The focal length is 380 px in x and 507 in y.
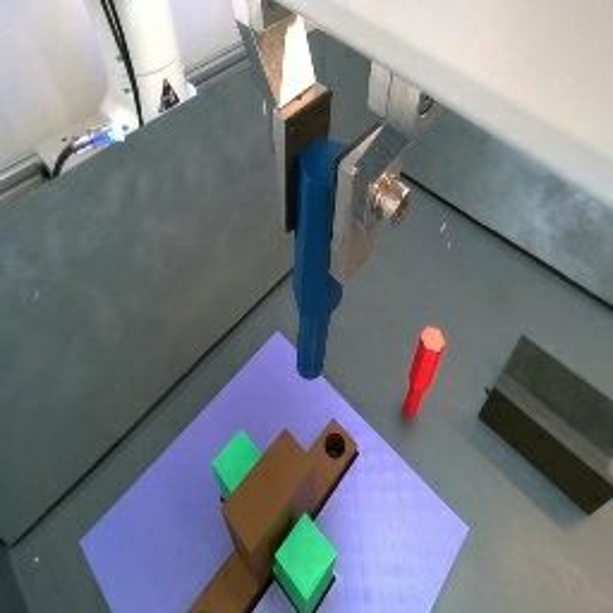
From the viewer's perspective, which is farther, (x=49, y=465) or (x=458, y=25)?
(x=49, y=465)

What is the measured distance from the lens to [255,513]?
240 mm

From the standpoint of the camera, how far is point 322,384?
0.380 meters

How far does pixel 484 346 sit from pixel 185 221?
387 mm

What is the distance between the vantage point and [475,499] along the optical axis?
375mm

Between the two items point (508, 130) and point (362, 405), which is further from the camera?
point (362, 405)

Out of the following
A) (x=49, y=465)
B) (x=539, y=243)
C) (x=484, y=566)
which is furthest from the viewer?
(x=539, y=243)

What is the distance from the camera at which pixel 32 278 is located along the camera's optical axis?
364 mm

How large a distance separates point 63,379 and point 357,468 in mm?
299

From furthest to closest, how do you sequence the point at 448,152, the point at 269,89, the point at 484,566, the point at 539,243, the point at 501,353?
the point at 448,152
the point at 539,243
the point at 501,353
the point at 484,566
the point at 269,89

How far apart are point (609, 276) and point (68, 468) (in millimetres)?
675

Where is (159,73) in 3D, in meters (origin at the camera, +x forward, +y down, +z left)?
(0.533, -0.254, 0.200)

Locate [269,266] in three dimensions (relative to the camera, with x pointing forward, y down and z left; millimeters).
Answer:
(508, -43, 40)

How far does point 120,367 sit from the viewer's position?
0.405 metres

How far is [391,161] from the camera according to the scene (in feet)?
0.343

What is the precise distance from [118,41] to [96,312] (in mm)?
267

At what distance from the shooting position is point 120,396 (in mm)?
404

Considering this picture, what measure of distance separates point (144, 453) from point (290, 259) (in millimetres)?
261

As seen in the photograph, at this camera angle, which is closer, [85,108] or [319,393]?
[319,393]

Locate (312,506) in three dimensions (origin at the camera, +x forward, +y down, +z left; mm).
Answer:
(295, 117, -10)

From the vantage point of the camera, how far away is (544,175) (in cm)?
53.3

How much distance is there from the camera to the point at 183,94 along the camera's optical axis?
0.578 meters

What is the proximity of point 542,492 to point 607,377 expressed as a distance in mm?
160
